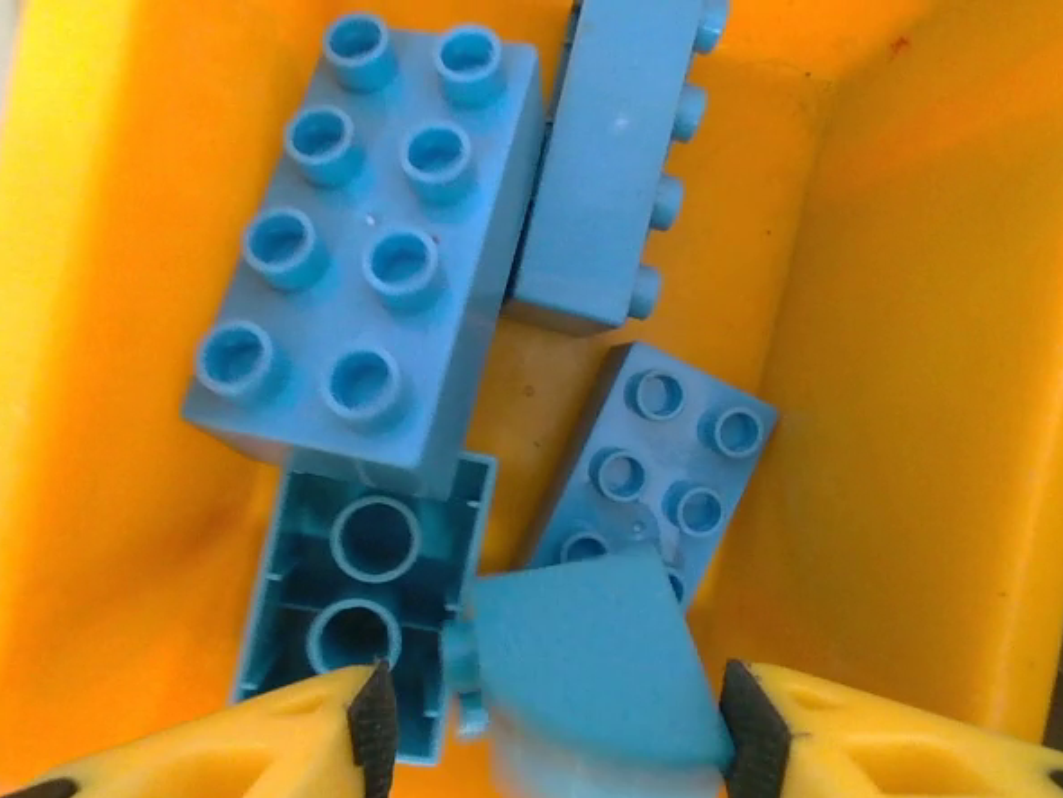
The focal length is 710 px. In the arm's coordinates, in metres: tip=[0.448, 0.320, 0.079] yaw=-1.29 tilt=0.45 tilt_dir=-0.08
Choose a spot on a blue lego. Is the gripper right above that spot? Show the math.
Blue lego: pixel (667, 445)
Spot straight below the gripper: (556, 701)
Gap right in the picture ≈ 0.027 m
Gap up in the picture ≈ 0.031 m
Picture right, in the arm's axes = (cos(yaw), sin(yaw)) = (cos(-1.29), sin(-1.29)) = (0.277, -0.961)
Picture up, in the arm's axes = (-sin(yaw), cos(yaw)) = (0.961, 0.277)
Move = gap right · picture right + gap up · picture up = 0.027 · (0.277, -0.961) + 0.031 · (0.961, 0.277) = (0.037, -0.017) m
New position = tip + move = (0.448, 0.320) + (0.037, -0.017) = (0.485, 0.303) m
Length of the move = √(0.037² + (-0.017)²) = 0.041 m
Lined up (within 0.02 m)? 0.041 ≥ 0.02, so no
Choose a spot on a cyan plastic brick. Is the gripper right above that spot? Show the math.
Cyan plastic brick: pixel (346, 346)
Spot straight below the gripper: (556, 701)
Gap right in the picture ≈ -0.025 m
Gap up in the picture ≈ 0.046 m
Picture right, in the arm's axes = (cos(yaw), sin(yaw)) = (cos(-1.29), sin(-1.29)) = (0.277, -0.961)
Picture up, in the arm's axes = (-sin(yaw), cos(yaw)) = (0.961, 0.277)
Move = gap right · picture right + gap up · picture up = -0.025 · (0.277, -0.961) + 0.046 · (0.961, 0.277) = (0.037, 0.037) m
New position = tip + move = (0.448, 0.320) + (0.037, 0.037) = (0.485, 0.357) m
Length of the move = √(0.037² + 0.037²) = 0.052 m
Lined up (within 0.02 m)? 0.052 ≥ 0.02, so no
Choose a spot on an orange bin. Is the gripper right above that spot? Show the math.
Orange bin: pixel (896, 260)
Spot straight below the gripper: (556, 701)
Gap right in the picture ≈ 0.057 m
Gap up in the picture ≈ 0.061 m
Picture right, in the arm's axes = (cos(yaw), sin(yaw)) = (cos(-1.29), sin(-1.29)) = (0.277, -0.961)
Picture up, in the arm's axes = (-sin(yaw), cos(yaw)) = (0.961, 0.277)
Move = gap right · picture right + gap up · picture up = 0.057 · (0.277, -0.961) + 0.061 · (0.961, 0.277) = (0.074, -0.038) m
New position = tip + move = (0.448, 0.320) + (0.074, -0.038) = (0.522, 0.282) m
Length of the move = √(0.074² + (-0.038)²) = 0.083 m
Lined up (within 0.02 m)? 0.083 ≥ 0.02, so no
